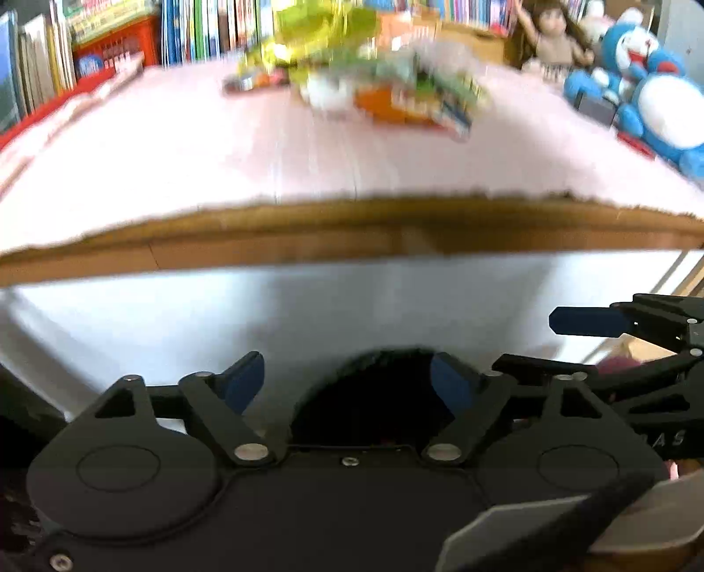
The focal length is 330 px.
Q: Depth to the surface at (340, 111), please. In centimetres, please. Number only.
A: 24.3
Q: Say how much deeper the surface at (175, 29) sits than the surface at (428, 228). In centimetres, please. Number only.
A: 26.0
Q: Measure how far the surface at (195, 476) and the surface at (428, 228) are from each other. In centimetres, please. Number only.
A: 19.5
